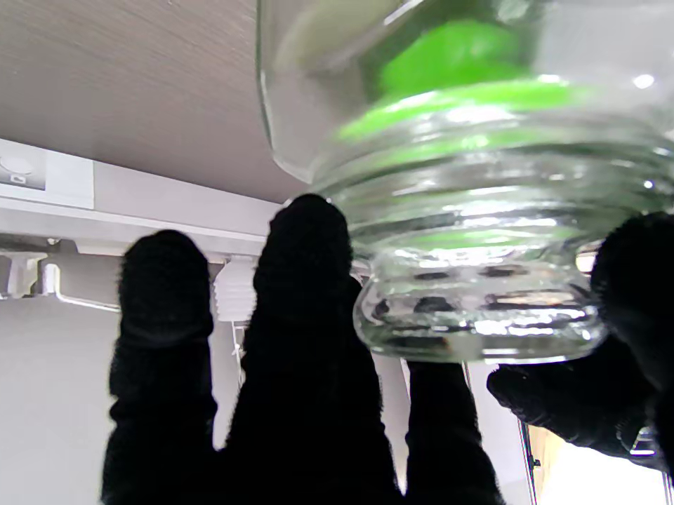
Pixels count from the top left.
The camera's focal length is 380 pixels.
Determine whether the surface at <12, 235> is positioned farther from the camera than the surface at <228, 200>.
no
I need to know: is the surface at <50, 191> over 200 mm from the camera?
yes
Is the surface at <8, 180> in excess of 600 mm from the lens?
no
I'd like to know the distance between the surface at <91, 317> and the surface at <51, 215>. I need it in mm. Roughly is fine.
approx. 105 mm
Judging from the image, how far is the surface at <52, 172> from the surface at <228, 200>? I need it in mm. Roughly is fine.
approx. 202 mm
